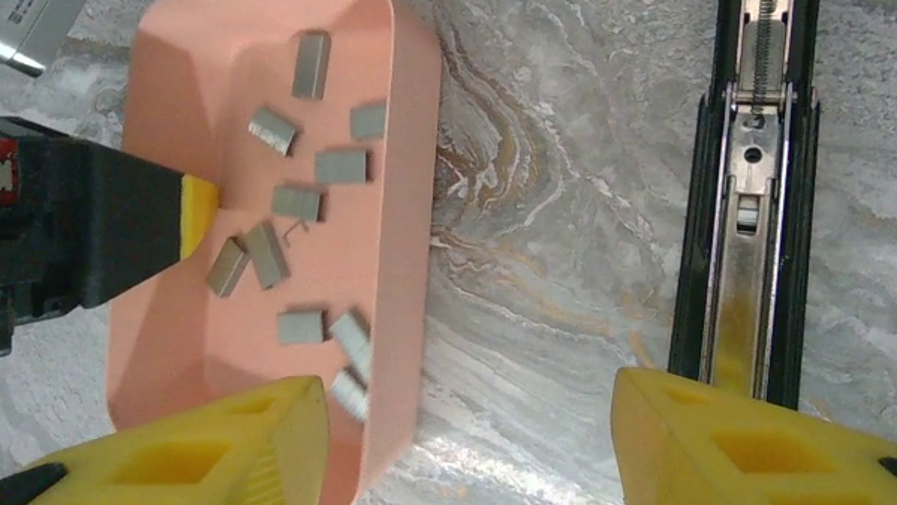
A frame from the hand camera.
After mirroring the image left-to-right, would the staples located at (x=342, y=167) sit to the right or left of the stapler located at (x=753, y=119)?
right
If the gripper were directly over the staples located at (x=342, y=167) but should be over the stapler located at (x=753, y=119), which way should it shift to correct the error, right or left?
right
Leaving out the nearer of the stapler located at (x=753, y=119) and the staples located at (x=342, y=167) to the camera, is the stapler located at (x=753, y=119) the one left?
no
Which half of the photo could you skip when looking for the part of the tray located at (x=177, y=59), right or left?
right
